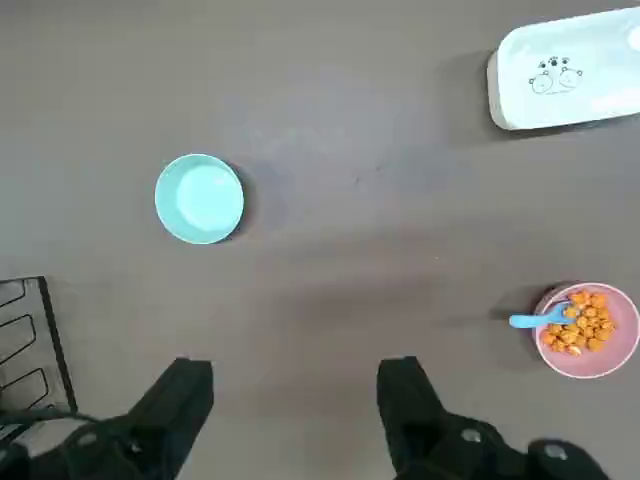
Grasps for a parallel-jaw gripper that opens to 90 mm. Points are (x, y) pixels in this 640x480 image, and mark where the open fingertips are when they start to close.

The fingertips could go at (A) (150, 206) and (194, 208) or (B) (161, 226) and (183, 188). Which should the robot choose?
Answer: A

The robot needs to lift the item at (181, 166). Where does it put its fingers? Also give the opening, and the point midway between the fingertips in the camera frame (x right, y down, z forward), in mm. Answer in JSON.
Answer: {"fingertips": [[195, 148], [199, 172]], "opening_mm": 32, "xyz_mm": [-174, -116, 537]}

